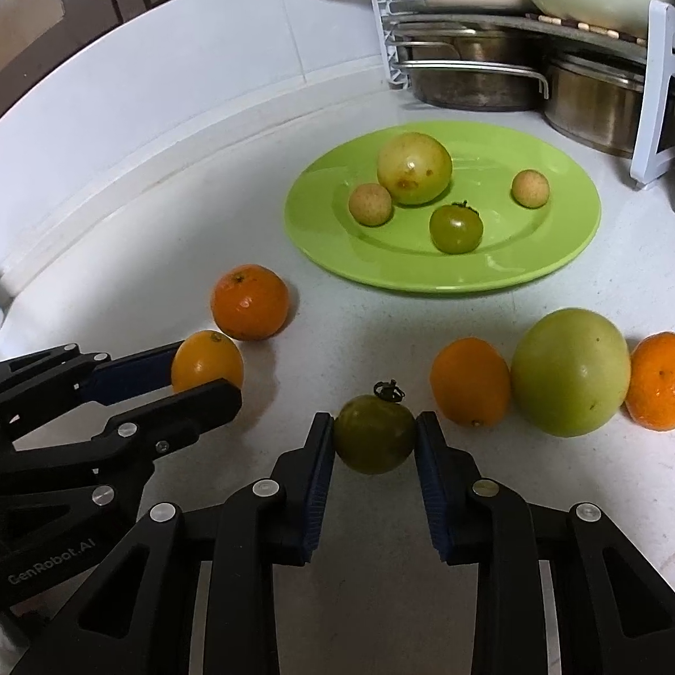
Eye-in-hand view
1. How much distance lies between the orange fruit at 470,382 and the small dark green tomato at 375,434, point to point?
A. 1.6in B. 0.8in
A. 1.6in
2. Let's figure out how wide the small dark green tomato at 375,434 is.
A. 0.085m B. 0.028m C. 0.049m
B. 0.028m
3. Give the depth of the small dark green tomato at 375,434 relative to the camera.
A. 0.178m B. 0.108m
B. 0.108m
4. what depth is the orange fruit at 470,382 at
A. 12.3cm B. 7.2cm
A. 12.3cm
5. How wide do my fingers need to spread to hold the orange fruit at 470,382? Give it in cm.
3.1cm.
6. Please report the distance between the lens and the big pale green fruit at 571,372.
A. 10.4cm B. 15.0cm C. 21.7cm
A. 10.4cm
